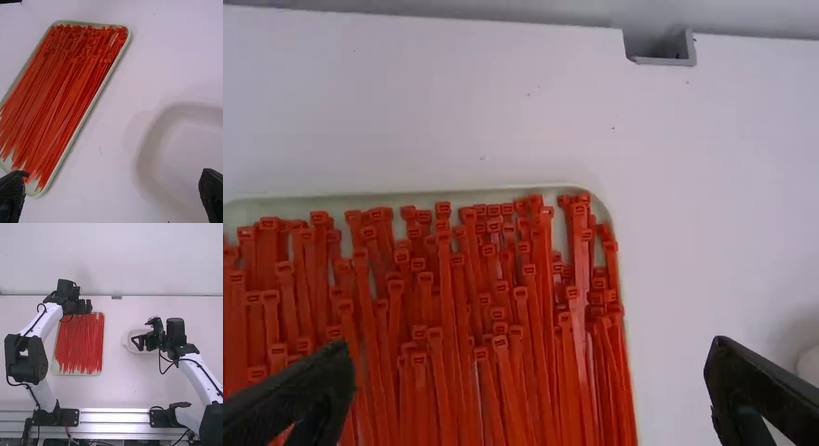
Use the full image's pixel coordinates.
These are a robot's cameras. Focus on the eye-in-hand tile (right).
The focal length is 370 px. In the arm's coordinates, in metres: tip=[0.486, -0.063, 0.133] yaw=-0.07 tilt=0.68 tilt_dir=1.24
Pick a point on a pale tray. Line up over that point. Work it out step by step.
Pale tray: pixel (335, 202)
Where the gripper would land: (484, 322)
Offset right in the image ~ -0.096 m
Offset up in the image ~ 0.076 m
Image right, in the arm's axes = (cos(yaw), sin(yaw)) = (cos(-0.07), sin(-0.07)) = (0.998, -0.070)
Image up, in the arm's axes = (-sin(yaw), cos(yaw)) = (0.070, 0.998)
Move = offset right * image right + offset up * image up = -0.096 * (0.998, -0.070) + 0.076 * (0.070, 0.998) = (-0.090, 0.083) m
Target = tip + move = (0.486, -0.063) + (-0.090, 0.083) = (0.396, 0.020) m
Distance to move = sqrt((-0.090)**2 + 0.083**2) = 0.122 m
Lined up already (within 0.02 m)? 0.122 >= 0.02, so no
